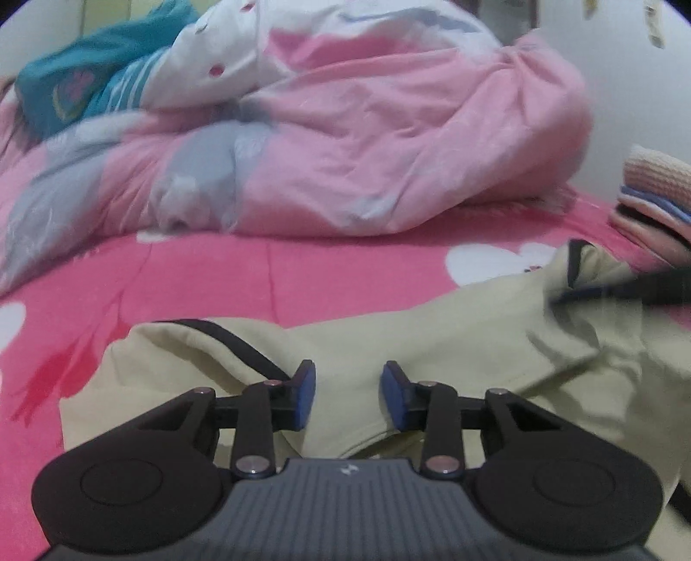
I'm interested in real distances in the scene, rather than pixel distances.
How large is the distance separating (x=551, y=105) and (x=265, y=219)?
1.113 feet

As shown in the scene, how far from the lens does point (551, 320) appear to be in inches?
6.78

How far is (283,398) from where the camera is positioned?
0.323 ft

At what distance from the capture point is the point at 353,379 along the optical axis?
5.63 inches

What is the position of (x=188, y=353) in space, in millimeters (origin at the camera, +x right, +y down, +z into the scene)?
(-82, 29, 151)

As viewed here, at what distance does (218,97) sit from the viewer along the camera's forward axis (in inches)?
14.92

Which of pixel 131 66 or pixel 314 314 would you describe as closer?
pixel 314 314

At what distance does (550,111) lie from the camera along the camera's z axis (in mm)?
259

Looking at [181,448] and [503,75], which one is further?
[503,75]

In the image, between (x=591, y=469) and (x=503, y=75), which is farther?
(x=503, y=75)

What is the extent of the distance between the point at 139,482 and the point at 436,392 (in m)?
0.086

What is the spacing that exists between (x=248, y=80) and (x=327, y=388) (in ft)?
1.438

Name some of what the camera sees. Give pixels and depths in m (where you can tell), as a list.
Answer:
- cream garment (432, 335)
- pink bed sheet (303, 276): 0.263 m
- teal cloth (77, 86)

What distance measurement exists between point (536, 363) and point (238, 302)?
204mm

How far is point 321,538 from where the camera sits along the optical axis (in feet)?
0.135

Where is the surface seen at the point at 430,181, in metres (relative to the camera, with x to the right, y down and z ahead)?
(0.080, -0.111, 0.291)

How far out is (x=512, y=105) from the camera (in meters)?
0.288

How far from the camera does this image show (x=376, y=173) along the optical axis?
31.3cm
